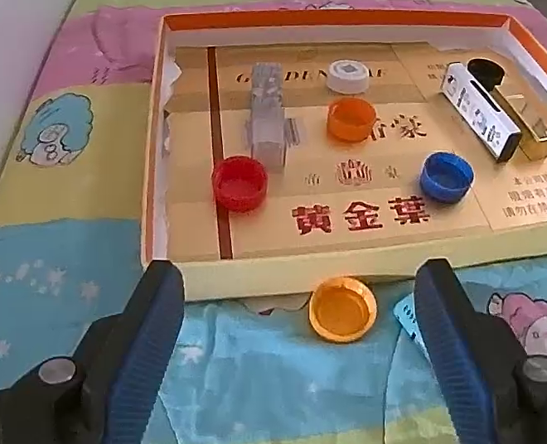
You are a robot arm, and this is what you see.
Input: Compute the depth of the spot at (x=7, y=176) in camera coordinates.
Output: 0.287 metres.
Input: If I'm looking through this camera, how far away is the spot at (x=281, y=299)?
Output: 0.242 metres.
Input: Find the depth of the spot at (x=111, y=271).
Output: 0.248 metres.
Input: Give me the direct distance from the spot at (x=281, y=299) to the spot at (x=410, y=427).
Output: 0.085 metres.
Input: Is the spot at (x=410, y=427) nearer to the camera than the spot at (x=467, y=431), or the other way round?
Output: The spot at (x=467, y=431).
Input: When you look at this photo, can you tell me which of the two, the spot at (x=369, y=91) or the spot at (x=360, y=207), is positioned farther away from the camera that took it?
Output: The spot at (x=369, y=91).
